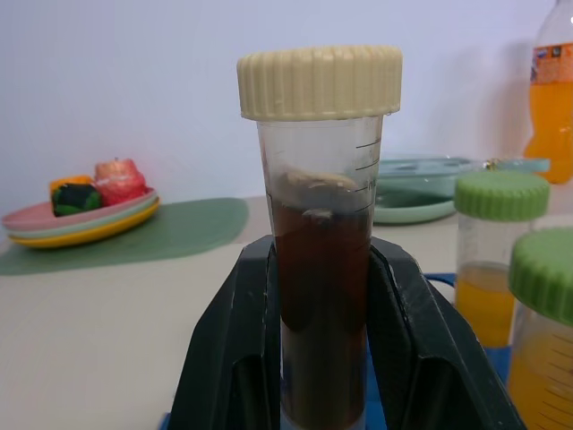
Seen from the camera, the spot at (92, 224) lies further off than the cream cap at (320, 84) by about 37.9 centimetres.
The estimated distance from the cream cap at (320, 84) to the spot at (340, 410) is 8.1 centimetres.
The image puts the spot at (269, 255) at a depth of 8.3 centimetres.
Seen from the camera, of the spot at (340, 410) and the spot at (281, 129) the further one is the spot at (340, 410).
